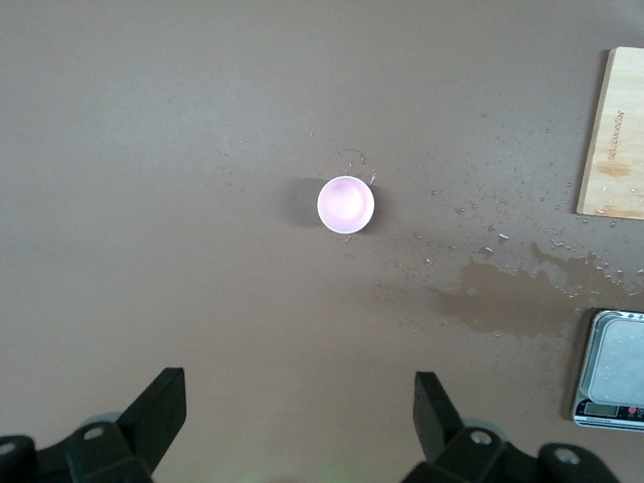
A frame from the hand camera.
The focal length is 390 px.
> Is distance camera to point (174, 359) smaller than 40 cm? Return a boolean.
false
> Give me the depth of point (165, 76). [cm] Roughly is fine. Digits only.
58
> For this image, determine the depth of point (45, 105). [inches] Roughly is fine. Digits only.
23
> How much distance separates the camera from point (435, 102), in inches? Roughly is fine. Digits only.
23
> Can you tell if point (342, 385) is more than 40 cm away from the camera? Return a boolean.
true
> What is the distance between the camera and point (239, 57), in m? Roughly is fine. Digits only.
0.57
